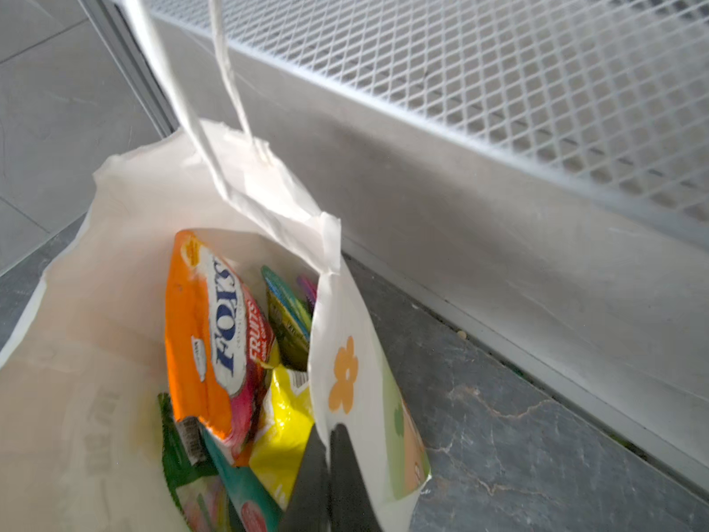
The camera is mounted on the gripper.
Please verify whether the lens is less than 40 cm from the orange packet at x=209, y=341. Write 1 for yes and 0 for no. 1
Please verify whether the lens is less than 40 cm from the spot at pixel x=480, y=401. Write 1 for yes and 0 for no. 1
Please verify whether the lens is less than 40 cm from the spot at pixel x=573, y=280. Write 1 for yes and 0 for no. 1
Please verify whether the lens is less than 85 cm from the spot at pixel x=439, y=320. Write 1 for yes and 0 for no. 1
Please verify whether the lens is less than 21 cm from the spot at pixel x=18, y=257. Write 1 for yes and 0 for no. 0
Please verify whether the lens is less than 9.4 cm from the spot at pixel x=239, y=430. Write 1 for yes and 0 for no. 0
